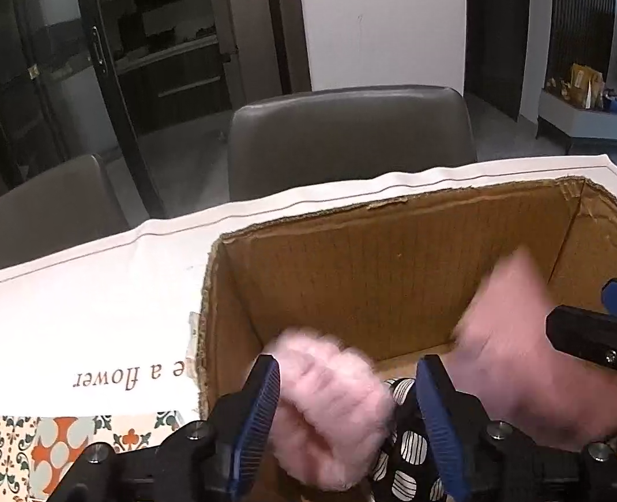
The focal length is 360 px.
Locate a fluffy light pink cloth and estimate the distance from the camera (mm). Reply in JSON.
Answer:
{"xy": [332, 424], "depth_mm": 152}

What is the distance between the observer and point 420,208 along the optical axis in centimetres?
17.5

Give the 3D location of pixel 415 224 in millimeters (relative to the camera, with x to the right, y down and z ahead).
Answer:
(56, -14, 180)

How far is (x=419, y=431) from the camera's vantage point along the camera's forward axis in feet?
0.493

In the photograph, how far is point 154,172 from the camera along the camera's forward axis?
2319mm

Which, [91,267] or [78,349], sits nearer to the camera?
[78,349]

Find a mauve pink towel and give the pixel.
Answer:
(519,360)

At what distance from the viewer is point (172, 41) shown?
273.9 cm

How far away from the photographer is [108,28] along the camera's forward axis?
252.7 centimetres

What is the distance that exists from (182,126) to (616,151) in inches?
141.84

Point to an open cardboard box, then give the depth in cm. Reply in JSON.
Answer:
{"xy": [381, 280], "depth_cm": 20.1}

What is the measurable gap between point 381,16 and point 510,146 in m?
1.507

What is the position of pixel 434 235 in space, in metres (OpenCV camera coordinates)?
(0.068, -0.009, 0.185)

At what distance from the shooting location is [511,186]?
0.175 meters

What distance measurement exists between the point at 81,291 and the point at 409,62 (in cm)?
120.4

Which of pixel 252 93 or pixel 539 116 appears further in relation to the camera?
pixel 539 116

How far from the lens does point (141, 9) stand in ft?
8.195

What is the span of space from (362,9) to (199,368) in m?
1.220

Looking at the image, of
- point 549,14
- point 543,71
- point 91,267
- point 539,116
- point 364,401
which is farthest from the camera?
point 539,116

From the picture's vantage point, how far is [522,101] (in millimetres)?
2183
